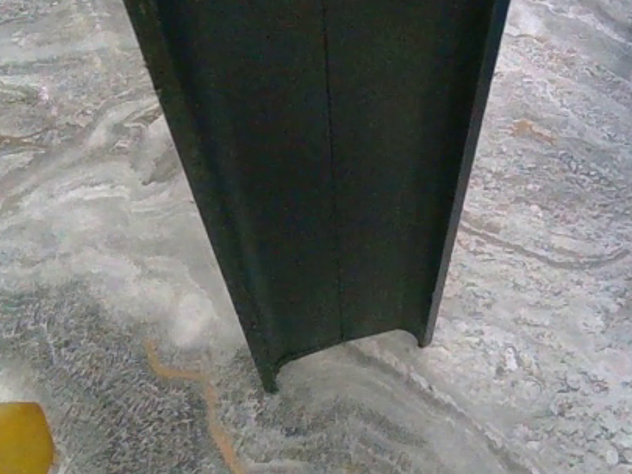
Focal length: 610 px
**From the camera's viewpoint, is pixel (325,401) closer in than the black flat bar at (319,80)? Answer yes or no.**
No.

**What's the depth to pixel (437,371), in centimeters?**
15.3 centimeters.

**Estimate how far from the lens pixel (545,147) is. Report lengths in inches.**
7.5 inches.

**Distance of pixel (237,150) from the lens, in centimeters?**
8.5 centimeters.

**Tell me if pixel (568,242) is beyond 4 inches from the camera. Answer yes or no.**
Yes.

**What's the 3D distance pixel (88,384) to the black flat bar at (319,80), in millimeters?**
113 millimeters.

